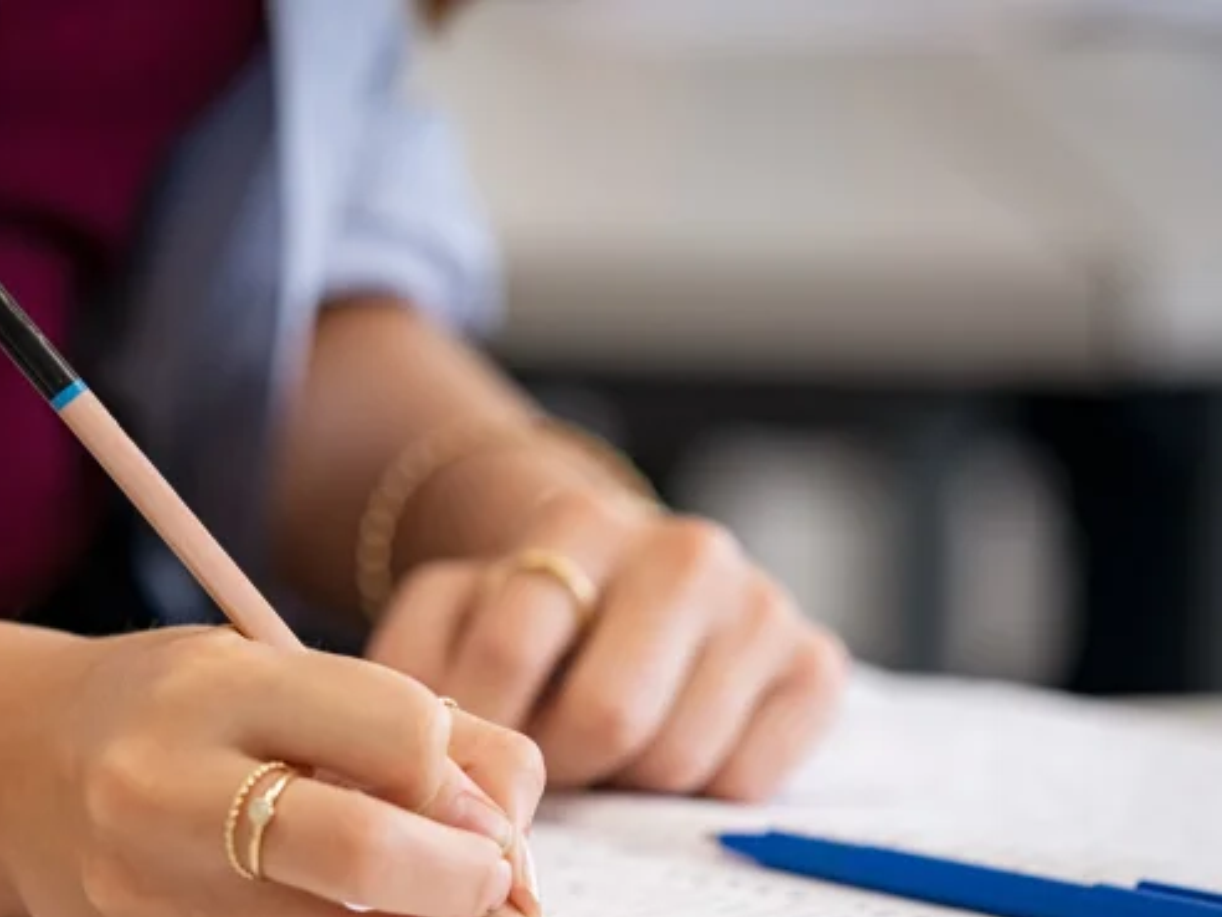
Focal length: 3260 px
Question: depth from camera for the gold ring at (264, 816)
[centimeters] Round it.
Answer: The depth is 53 cm.

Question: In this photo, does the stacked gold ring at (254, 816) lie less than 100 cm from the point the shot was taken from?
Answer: yes

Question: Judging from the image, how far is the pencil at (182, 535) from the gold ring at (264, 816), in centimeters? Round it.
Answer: The distance is about 7 cm.

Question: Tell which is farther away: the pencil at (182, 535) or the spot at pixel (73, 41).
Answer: The spot at pixel (73, 41) is deeper.

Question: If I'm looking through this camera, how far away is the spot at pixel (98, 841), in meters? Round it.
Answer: The spot at pixel (98, 841) sits about 0.55 m away.

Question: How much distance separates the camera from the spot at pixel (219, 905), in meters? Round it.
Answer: It's 0.54 m away.

